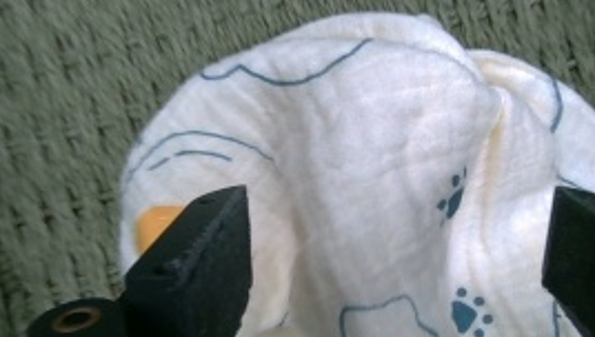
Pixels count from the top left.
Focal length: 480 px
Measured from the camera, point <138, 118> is 17.6 cm away.
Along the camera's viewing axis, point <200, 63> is 17.3 cm out.
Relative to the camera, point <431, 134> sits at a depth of 12.9 cm.
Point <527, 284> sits 13.2 cm from the camera.
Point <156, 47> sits 17.6 cm from the camera.
